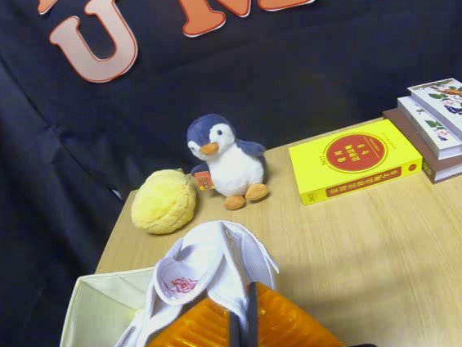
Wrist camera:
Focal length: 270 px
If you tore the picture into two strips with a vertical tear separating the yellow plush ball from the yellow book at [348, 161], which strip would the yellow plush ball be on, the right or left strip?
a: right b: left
b
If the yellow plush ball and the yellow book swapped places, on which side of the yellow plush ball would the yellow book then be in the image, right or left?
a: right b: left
b
